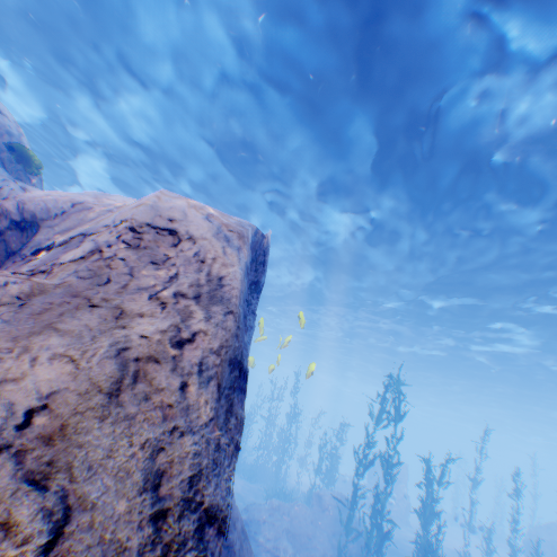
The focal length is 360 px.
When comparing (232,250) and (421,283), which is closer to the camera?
(232,250)

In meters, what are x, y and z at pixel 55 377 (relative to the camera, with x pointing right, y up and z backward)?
(-1.06, -0.48, -1.69)

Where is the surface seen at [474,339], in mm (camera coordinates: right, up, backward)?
(12644, -4051, -23051)

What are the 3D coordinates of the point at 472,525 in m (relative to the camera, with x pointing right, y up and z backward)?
(10.86, -13.86, -19.13)

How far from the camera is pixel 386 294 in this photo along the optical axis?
2104 centimetres

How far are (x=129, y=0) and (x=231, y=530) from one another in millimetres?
12213

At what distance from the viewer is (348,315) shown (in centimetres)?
2612

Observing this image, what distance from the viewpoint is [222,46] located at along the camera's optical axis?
10212mm

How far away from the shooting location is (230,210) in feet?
58.7

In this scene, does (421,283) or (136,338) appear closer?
(136,338)

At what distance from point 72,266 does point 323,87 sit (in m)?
9.63

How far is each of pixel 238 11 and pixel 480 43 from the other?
5613mm

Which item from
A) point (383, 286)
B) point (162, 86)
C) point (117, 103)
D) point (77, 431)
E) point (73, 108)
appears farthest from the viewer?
point (383, 286)

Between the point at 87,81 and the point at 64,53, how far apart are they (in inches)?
38.4

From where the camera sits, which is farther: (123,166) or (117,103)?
(123,166)

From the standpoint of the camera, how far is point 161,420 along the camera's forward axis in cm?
180

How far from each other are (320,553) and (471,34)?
17.9 metres

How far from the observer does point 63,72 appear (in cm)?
1303

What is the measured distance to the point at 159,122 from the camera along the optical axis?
13.8 metres

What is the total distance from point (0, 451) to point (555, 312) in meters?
21.2

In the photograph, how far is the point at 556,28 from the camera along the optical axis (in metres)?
7.52

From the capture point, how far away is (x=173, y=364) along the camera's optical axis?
2030 millimetres

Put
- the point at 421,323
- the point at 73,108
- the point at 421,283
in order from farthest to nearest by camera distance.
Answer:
the point at 421,323, the point at 421,283, the point at 73,108
